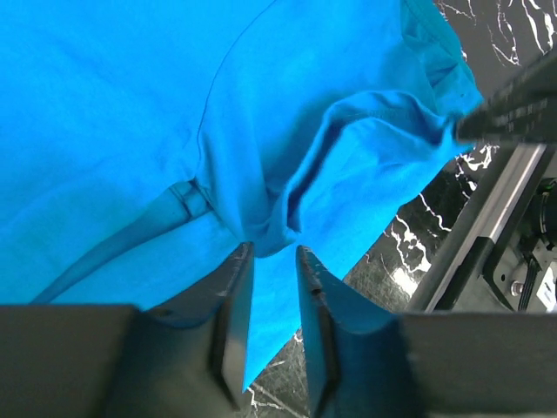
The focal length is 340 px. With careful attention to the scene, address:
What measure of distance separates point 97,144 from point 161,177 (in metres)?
0.031

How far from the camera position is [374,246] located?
0.235 metres

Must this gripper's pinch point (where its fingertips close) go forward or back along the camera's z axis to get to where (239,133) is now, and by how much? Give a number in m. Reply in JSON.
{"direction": "forward", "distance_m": 0.019}

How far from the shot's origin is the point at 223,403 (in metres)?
0.078

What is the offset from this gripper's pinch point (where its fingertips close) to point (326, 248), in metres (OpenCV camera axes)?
(0.030, 0.003, 0.057)

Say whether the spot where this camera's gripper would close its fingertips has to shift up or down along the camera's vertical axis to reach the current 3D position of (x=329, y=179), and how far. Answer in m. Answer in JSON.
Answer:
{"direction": "up", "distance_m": 0.037}

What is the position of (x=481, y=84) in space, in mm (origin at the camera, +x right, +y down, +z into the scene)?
(173, -109, 288)

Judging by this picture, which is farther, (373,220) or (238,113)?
(373,220)

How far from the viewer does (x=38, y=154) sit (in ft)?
0.459

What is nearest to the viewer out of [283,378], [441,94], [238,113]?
[238,113]

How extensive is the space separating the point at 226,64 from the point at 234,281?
0.388 ft

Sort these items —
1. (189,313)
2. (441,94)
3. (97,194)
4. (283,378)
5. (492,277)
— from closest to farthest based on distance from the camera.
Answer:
(189,313) → (97,194) → (283,378) → (441,94) → (492,277)

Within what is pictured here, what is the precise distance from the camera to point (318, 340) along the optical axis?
7.7 centimetres

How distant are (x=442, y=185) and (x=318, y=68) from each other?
0.143 meters

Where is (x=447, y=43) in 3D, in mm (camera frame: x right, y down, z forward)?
(121, -122, 242)

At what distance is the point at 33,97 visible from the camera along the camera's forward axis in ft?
0.455

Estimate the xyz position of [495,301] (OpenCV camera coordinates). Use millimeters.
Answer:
(195, 81, 303)

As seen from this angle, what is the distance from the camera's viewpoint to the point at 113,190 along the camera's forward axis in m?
0.149

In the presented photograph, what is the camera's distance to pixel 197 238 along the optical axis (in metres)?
0.168

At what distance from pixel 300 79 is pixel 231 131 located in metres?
0.054

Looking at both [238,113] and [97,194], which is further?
[238,113]

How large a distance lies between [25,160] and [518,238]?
1.187ft

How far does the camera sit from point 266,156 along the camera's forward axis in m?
0.181

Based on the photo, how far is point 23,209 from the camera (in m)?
0.138

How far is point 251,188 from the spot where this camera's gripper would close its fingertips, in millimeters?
39

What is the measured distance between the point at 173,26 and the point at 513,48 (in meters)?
0.311

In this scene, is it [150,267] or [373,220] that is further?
[373,220]
